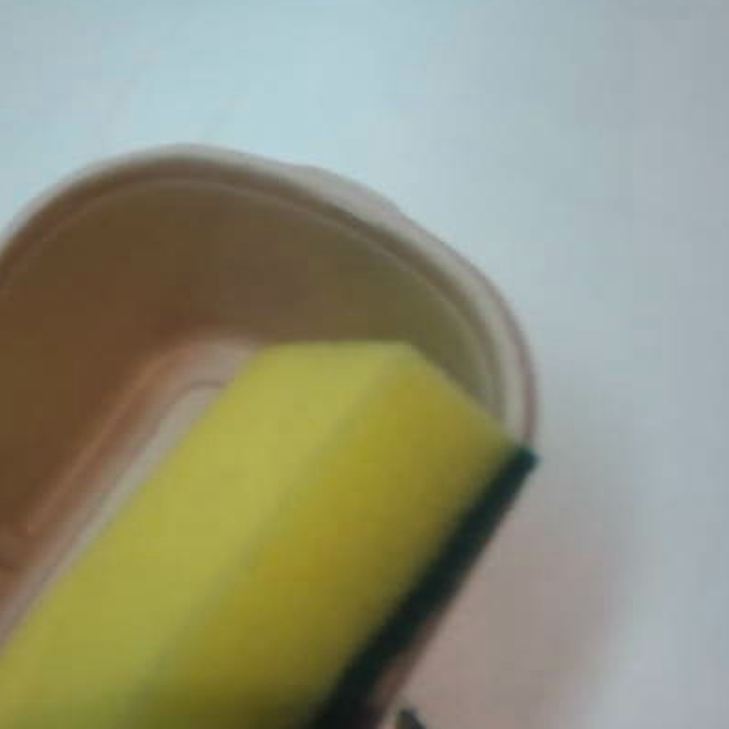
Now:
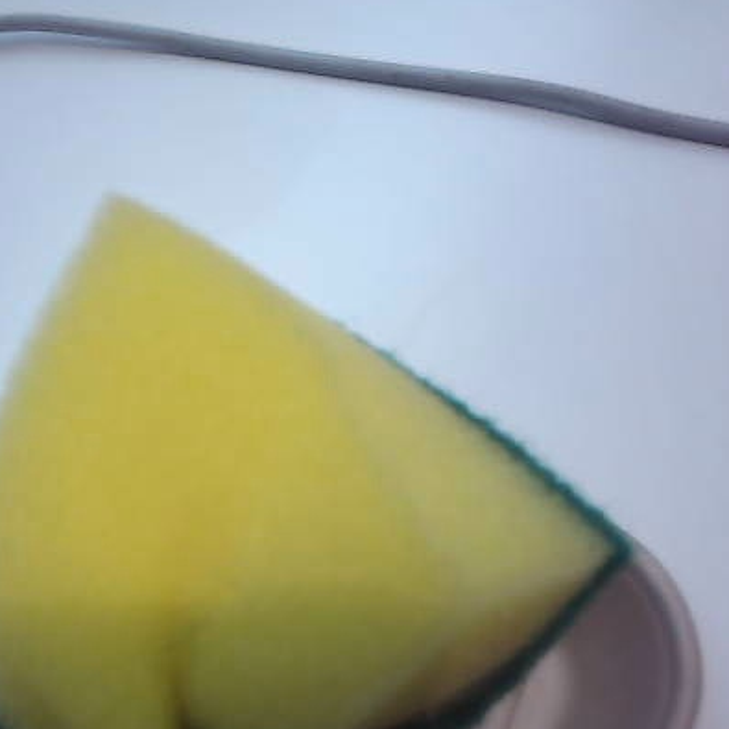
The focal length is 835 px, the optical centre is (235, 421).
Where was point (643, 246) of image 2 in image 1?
out of view
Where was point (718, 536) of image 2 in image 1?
[521, 239]
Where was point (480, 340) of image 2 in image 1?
[211, 99]
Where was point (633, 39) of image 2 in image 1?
out of view
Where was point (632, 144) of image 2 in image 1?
out of view
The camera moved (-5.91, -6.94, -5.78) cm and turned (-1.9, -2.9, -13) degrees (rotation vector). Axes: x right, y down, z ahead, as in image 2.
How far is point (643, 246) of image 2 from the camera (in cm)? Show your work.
In image 1: out of view, so can't triangulate
Depth by eye ≈ 30.0 cm
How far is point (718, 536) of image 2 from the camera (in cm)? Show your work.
In image 1: (521, 239)
Lens distortion: small
With the camera's turn undone = (521, 239) rotated by (1.9, 2.9, 13) degrees = (609, 282)
Shift in y = 282 - 536 = -254 px
Pixels from centre = 282 - 421 = -139 px
Depth = (focal length · move down - pixels from centre · move ahead) / shift = (835 · (-6.94) - (-139) · (-5.78)) / (-254) = (-5794.9 - 803.42) / (-254) = -6598.32 / (-254) = 26.0 cm
